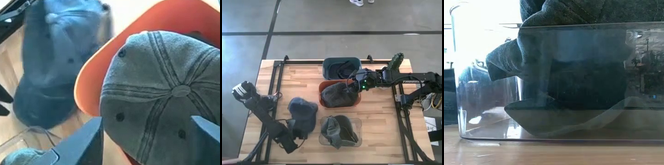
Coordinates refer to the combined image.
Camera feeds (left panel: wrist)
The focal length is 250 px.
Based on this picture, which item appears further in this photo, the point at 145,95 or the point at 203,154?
the point at 145,95

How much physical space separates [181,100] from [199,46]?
0.048 metres

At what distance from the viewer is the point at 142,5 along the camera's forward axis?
1.504 feet

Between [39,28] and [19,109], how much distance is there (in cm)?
16.4

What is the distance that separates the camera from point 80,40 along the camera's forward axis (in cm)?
36.6

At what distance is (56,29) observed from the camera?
1.169 ft

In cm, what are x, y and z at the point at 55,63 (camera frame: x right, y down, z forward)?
(-7.9, -2.8, 36.8)

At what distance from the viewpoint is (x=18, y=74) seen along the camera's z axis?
0.541m

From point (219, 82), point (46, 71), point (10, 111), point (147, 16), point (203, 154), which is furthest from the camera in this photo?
point (10, 111)

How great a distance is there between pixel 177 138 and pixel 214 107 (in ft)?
0.139

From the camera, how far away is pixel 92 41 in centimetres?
37.0

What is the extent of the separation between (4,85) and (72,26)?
0.270 m

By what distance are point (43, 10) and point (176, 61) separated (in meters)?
0.243

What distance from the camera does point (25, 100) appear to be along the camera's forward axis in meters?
0.441

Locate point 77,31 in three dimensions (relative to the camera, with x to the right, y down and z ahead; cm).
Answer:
(-4.6, -7.3, 36.3)

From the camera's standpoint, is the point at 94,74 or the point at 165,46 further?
the point at 94,74

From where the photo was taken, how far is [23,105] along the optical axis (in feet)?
1.468

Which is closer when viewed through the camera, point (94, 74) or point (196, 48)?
point (196, 48)

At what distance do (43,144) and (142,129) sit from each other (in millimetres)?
270

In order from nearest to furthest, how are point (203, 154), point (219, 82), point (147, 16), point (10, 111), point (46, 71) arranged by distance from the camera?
point (203, 154)
point (219, 82)
point (147, 16)
point (46, 71)
point (10, 111)

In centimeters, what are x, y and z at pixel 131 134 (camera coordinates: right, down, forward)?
(2.0, 4.7, 22.1)

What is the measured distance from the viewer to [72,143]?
78 mm

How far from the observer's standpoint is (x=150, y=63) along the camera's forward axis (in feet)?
0.708
